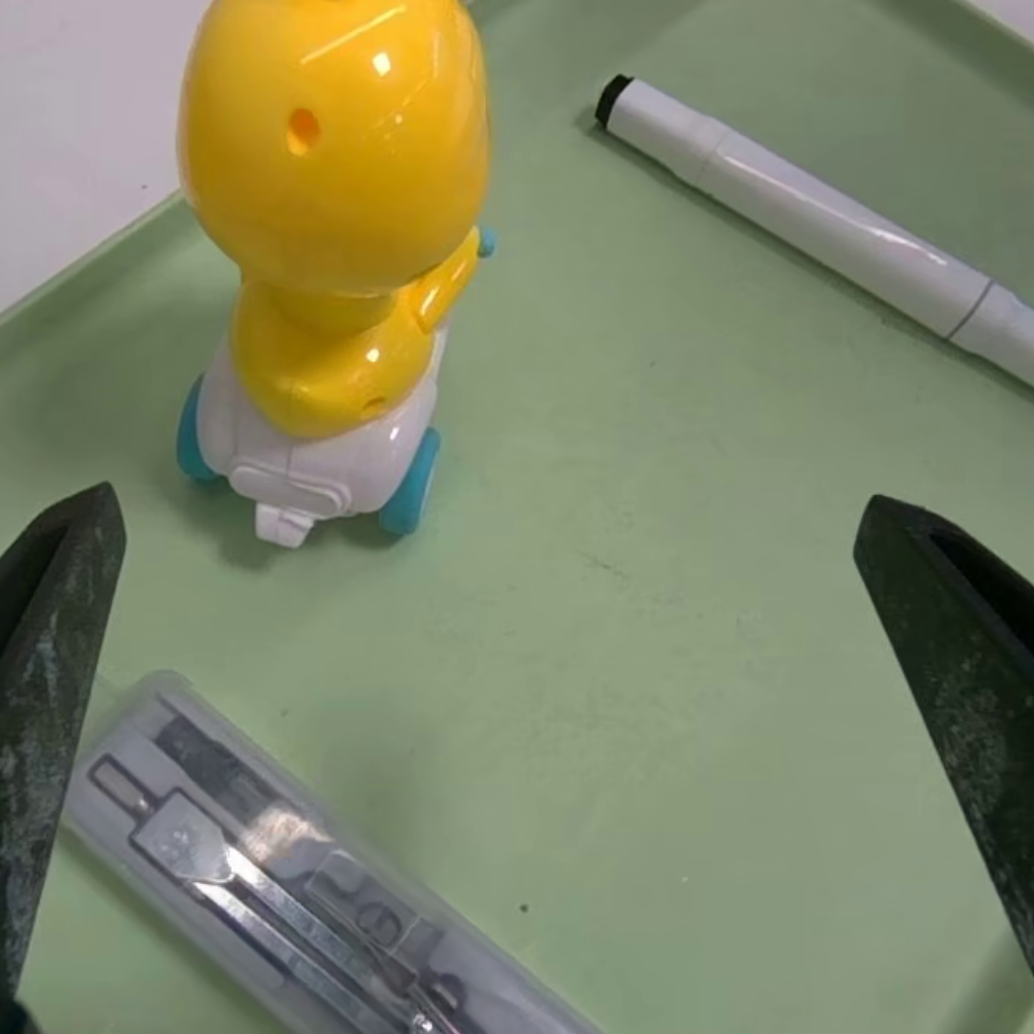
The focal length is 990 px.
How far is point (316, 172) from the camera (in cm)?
14.0
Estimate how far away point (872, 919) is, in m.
0.21
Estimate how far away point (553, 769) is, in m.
0.21
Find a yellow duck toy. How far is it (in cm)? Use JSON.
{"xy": [334, 86], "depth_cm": 13.5}
